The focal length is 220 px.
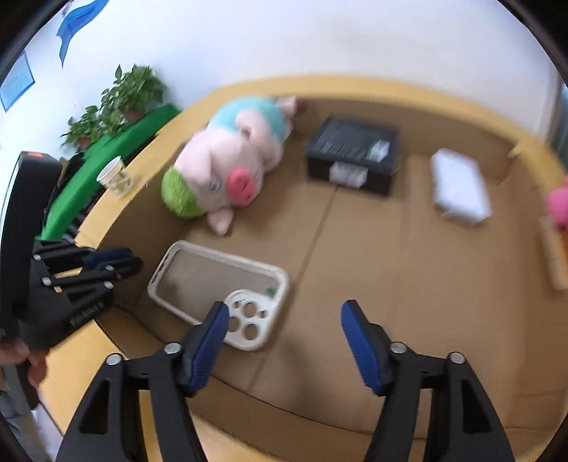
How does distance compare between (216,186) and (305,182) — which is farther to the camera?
(305,182)

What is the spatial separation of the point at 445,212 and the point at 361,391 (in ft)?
0.659

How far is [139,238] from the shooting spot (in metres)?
0.210

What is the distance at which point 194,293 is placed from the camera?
206mm

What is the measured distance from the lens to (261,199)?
0.843 feet

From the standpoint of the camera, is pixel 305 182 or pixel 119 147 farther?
pixel 119 147

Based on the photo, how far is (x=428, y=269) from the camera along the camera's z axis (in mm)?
171

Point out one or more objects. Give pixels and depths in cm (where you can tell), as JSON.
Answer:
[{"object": "clear phone case", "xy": [220, 291]}, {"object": "shallow cardboard box", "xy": [408, 284], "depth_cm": 16.9}, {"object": "black carton", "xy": [351, 156], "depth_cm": 20.8}, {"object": "plush pig", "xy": [227, 167], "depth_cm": 19.6}]

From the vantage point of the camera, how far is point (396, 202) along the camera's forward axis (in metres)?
0.219

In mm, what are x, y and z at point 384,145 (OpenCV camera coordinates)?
(116, -117, 212)

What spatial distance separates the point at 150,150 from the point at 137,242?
427mm

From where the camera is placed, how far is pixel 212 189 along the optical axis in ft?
0.686

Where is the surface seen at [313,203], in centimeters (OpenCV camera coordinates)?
(3.3, -4.8, 23.8)

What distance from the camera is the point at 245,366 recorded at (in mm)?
160

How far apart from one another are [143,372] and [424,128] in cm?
36.1

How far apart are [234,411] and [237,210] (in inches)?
8.33

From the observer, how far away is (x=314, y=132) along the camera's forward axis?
30.0 centimetres

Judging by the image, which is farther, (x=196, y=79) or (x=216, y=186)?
(x=196, y=79)
